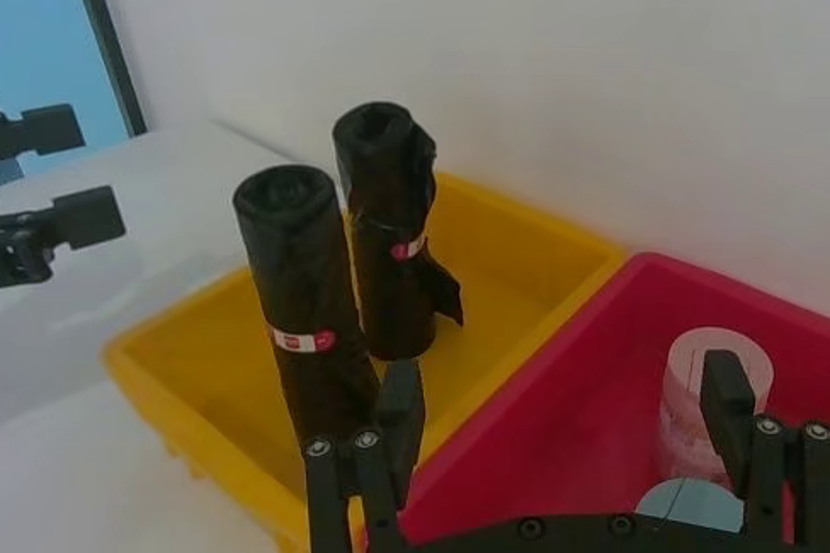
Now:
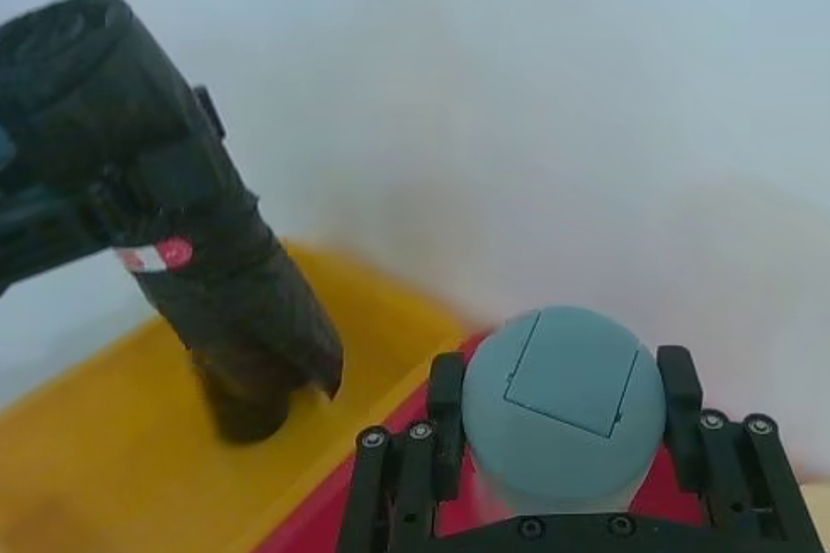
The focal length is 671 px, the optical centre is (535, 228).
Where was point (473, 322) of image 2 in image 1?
[629, 249]
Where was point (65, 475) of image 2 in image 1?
[226, 379]
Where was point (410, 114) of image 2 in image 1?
[592, 25]
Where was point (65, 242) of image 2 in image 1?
moved
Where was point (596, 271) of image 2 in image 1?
[786, 181]
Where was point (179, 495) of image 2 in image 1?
hidden
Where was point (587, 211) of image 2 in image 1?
[787, 115]
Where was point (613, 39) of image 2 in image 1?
out of view
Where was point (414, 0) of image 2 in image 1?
out of view
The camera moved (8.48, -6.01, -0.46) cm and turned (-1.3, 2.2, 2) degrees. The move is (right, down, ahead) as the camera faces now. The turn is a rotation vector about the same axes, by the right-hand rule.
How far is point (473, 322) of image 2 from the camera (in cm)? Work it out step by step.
Match in image 1: (629, 249)
Lens distortion: small
With the camera's turn undone = (629, 249) rotated by (1.3, -2.2, -2) degrees = (603, 231)
Disparity in x = 603 - 473 = 130 px
Pixels from centre = 603 - 535 = 68 px
Depth = (focal length * move right - pixels from centre * move ahead) / disparity = (671 * 8.48 - 68 * (-0.46)) / 130 = (5690.08 - (-31.28)) / 130 = 5721.36 / 130 = 44.0 cm
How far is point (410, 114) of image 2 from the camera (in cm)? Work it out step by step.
Match in image 1: (592, 25)
Lens distortion: small
With the camera's turn undone = (592, 25) rotated by (1.3, -2.2, -2) degrees = (559, 7)
Disparity in x = 559 - 410 = 149 px
Pixels from centre = 559 - 535 = 24 px
Depth = (focal length * move right - pixels from centre * move ahead) / disparity = (671 * 8.48 - 24 * (-0.46)) / 149 = (5690.08 - (-11.04)) / 149 = 5701.12 / 149 = 38.3 cm
